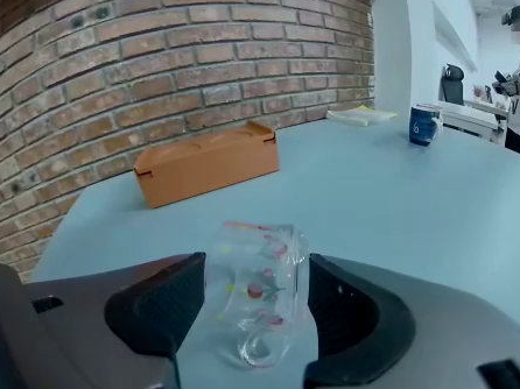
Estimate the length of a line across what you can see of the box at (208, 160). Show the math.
Real span ≈ 23.7 cm
Endpoints: (138, 182), (275, 141)
Span in the image = √((275 − 138)² + (182 − 141)²) = 143 px
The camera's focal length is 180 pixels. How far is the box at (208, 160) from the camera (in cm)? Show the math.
Distance = focal length × real span ÷ span in the image = 180 × 23.7 ÷ 143 = 29.8 cm
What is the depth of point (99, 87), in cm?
34.6
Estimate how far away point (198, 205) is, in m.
0.270
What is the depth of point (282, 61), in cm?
51.8
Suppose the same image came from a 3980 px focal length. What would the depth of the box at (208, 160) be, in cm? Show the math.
Distance = focal length × real span ÷ span in the image = 3980 × 23.7 ÷ 143 = 659.6 cm
